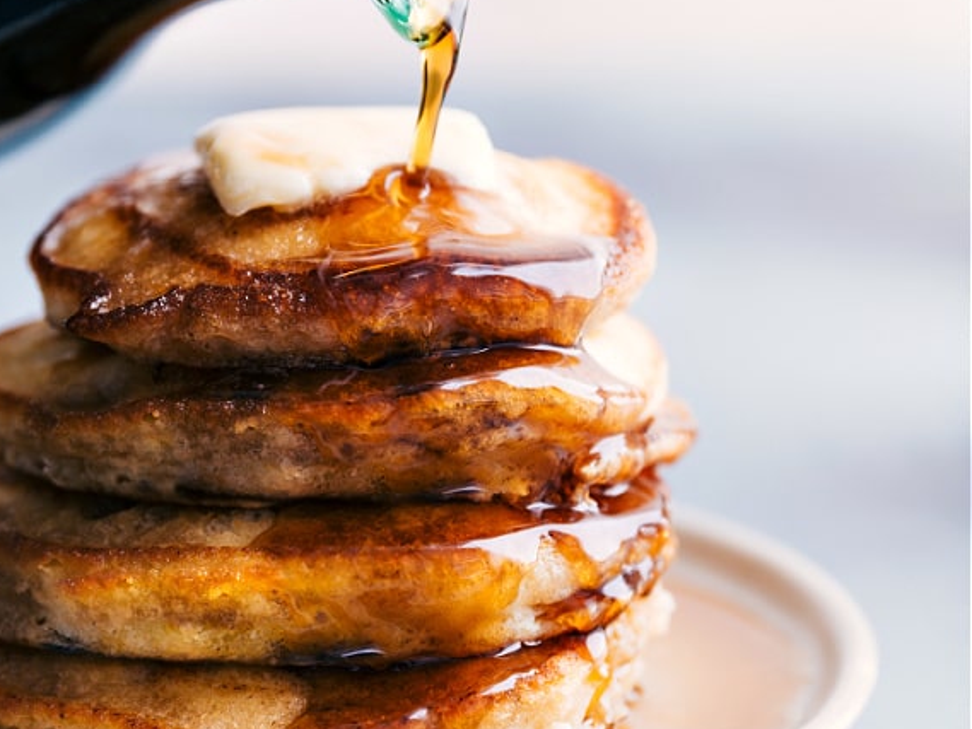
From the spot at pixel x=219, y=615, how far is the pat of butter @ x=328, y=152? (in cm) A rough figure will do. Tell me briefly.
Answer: Best guess: 7 cm.
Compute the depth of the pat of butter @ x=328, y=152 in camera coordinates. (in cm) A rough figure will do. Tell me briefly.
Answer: I'd estimate 47 cm.
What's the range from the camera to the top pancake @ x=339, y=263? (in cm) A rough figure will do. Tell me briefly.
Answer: 46 cm, roughly.
